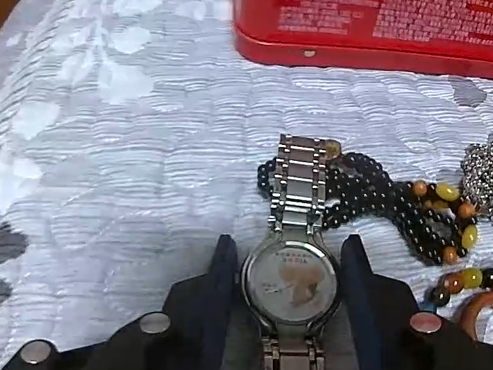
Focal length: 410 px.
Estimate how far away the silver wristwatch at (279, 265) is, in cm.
11.5
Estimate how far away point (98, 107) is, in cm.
15.6
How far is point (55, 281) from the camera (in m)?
0.108
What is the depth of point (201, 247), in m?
0.126
